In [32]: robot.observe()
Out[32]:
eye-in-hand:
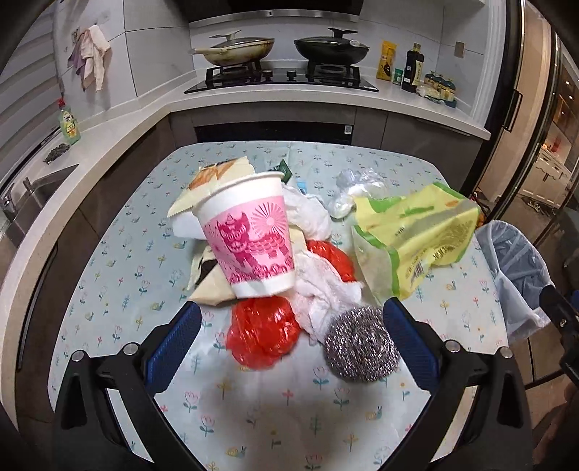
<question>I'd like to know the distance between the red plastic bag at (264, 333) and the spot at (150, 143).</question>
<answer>70 centimeters.</answer>
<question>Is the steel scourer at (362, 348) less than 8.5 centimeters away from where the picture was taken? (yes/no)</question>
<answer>No.</answer>
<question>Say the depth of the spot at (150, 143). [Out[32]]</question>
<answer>57 centimeters.</answer>
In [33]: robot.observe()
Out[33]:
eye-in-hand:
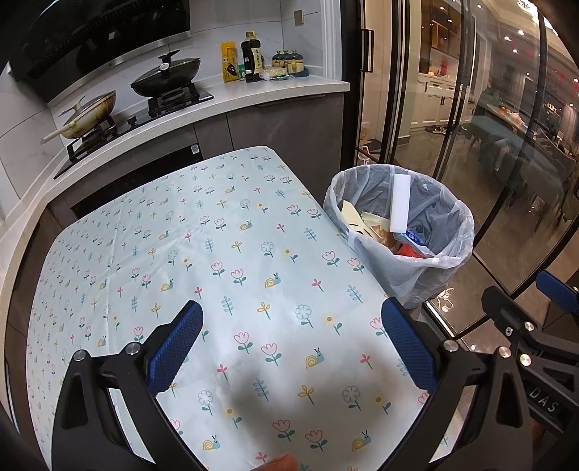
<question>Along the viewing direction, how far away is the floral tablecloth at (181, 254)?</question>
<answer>28 centimeters.</answer>
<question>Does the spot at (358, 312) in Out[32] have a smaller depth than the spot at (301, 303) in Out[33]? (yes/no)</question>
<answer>Yes.</answer>
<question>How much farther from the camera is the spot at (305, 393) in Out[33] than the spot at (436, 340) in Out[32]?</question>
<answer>10 centimeters.</answer>
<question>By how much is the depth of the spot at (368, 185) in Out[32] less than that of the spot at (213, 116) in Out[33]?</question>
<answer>34 centimeters.</answer>
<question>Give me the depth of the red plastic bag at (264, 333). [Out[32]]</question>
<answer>17 centimeters.</answer>
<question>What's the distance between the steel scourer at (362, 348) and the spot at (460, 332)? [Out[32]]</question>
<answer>15 centimeters.</answer>
